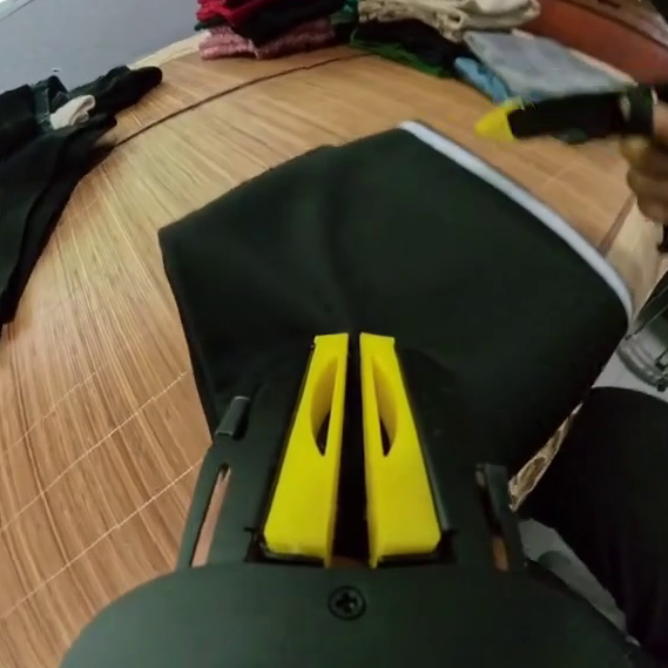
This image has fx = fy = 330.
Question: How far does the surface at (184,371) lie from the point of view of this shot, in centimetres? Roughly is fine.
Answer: It's roughly 30 cm from the lens.

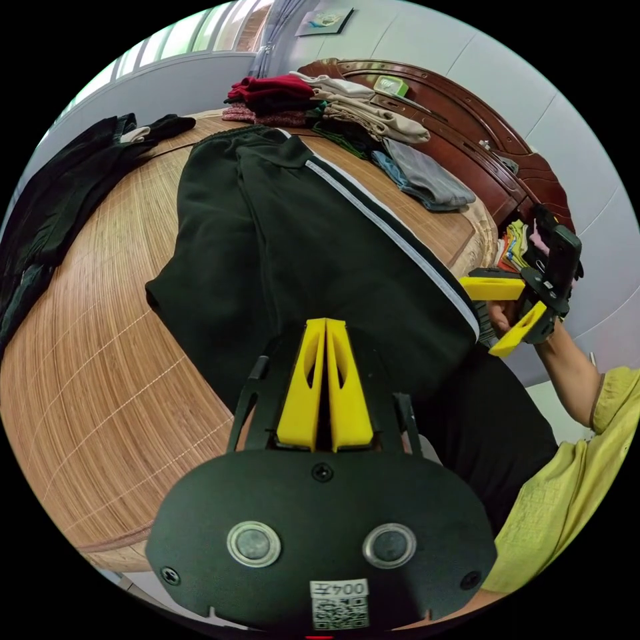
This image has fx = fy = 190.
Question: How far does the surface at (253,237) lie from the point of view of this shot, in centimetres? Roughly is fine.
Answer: It's roughly 20 cm from the lens.

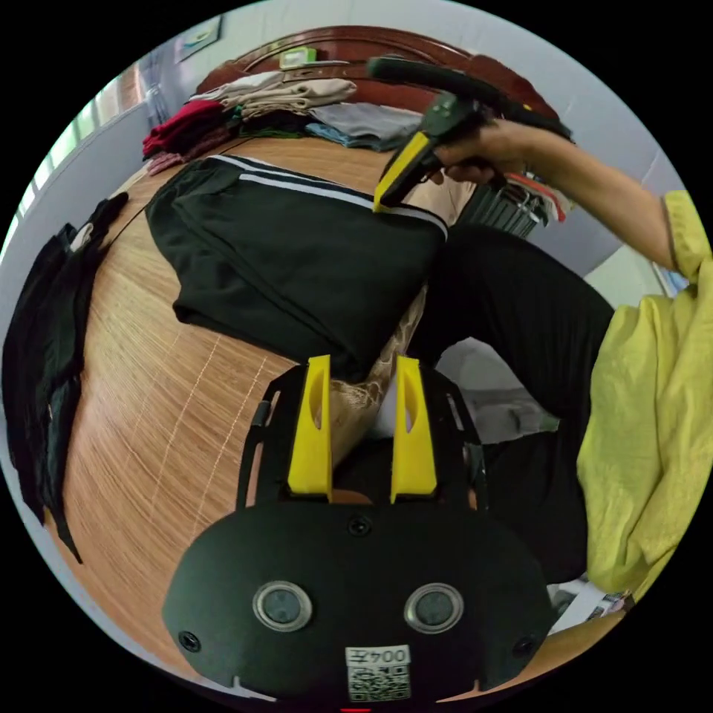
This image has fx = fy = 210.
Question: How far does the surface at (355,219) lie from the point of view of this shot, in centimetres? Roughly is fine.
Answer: It's roughly 28 cm from the lens.

